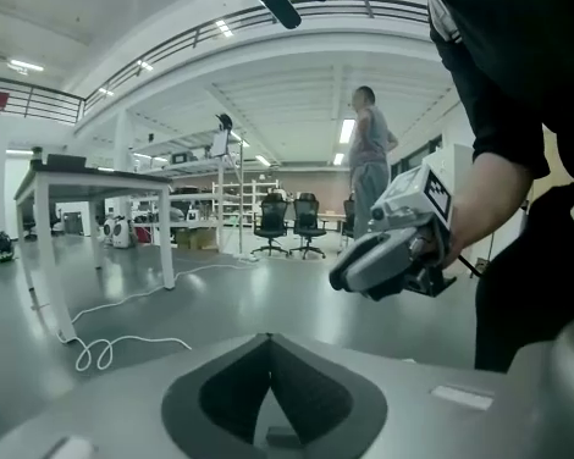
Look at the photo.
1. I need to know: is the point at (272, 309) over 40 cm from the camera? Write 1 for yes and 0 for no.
1
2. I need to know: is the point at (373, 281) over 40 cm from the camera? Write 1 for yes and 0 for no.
0
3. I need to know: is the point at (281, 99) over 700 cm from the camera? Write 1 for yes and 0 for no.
0
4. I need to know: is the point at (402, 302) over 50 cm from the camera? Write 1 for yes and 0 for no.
1
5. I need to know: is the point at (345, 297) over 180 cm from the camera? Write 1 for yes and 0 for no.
0
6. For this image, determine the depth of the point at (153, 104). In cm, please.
roughly 230.8 cm
